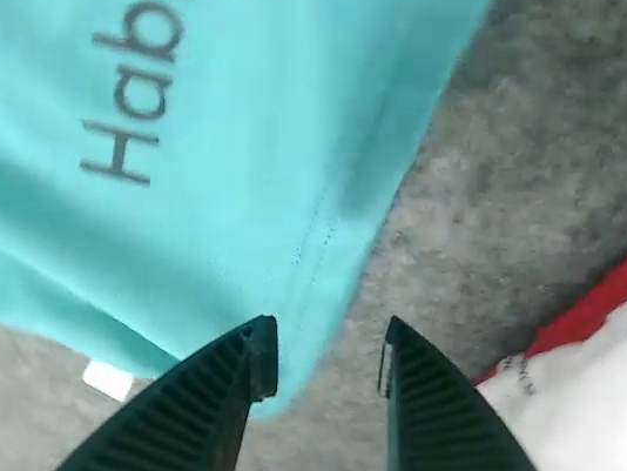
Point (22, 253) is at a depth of 0.170 metres.
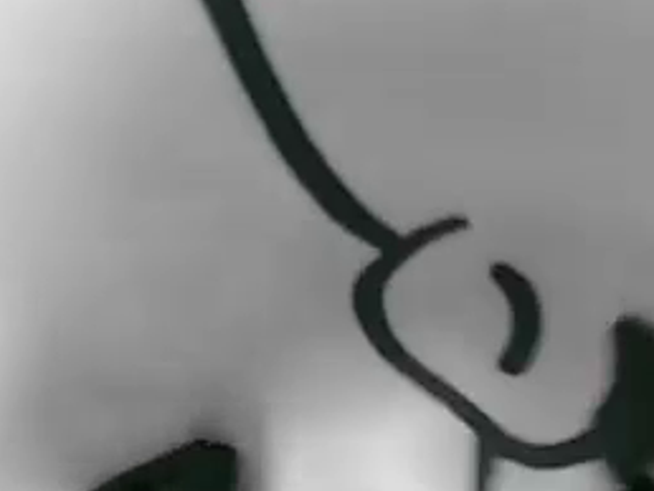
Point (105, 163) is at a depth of 0.102 metres.
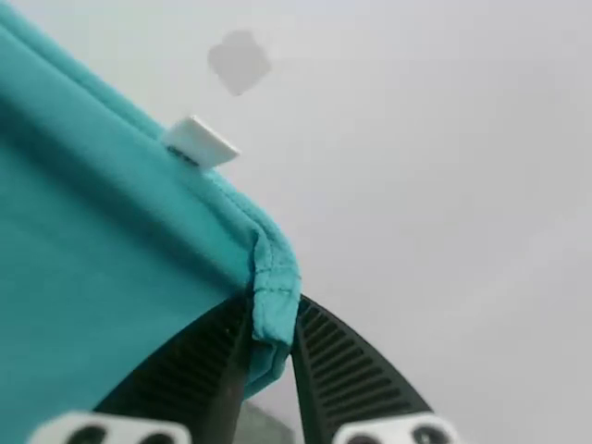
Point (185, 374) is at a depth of 0.090 metres.
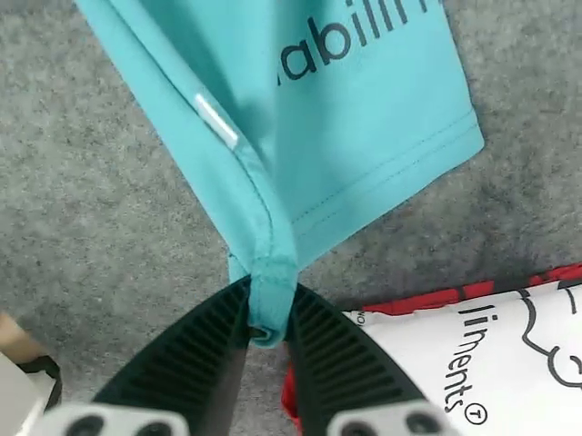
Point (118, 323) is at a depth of 0.219 metres.
